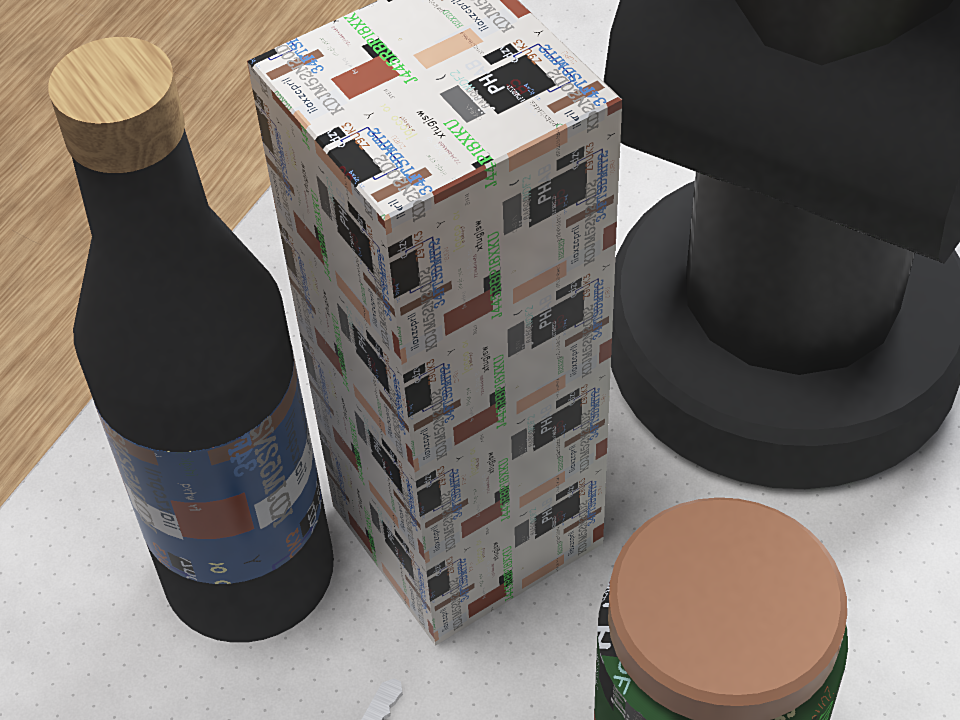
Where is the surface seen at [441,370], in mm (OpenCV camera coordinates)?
(-10, 3, 460)

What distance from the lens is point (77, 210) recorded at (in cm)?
160.6

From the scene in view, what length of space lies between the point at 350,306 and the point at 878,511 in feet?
0.761

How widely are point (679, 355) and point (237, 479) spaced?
176mm

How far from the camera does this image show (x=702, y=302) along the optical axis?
0.597 metres

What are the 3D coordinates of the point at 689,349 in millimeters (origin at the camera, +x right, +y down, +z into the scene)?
(74, -4, 601)

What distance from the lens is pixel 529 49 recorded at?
43.5 centimetres

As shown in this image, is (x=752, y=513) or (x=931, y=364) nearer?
(x=752, y=513)

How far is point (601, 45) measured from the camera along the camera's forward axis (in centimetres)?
74.8

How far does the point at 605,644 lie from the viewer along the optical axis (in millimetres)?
446

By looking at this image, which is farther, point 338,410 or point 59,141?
point 59,141

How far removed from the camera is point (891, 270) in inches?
22.15

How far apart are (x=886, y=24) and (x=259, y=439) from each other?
211 millimetres

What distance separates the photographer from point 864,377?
1.938 ft

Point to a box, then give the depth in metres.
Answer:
(451,287), 0.436 metres

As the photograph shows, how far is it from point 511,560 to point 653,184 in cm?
20.3

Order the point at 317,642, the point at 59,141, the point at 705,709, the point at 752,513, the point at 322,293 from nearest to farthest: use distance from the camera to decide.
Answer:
the point at 705,709 < the point at 752,513 < the point at 322,293 < the point at 317,642 < the point at 59,141

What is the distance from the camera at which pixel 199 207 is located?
1.447ft
